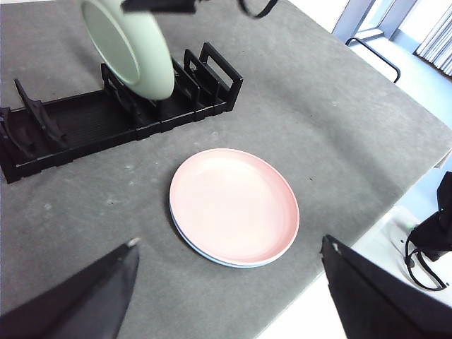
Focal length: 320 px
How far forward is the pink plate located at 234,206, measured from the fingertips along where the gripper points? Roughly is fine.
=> 35 cm in the pointing direction.
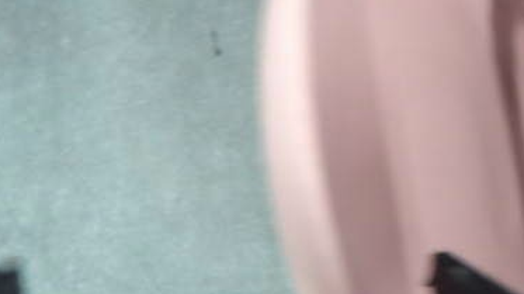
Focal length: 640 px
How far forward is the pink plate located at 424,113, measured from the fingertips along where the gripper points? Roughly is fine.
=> 10 cm in the pointing direction.
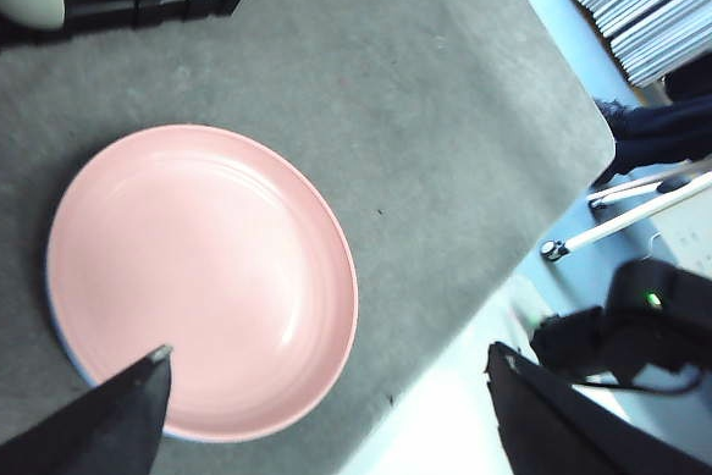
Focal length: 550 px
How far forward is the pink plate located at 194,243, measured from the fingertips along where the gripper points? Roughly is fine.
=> 24 cm in the pointing direction.
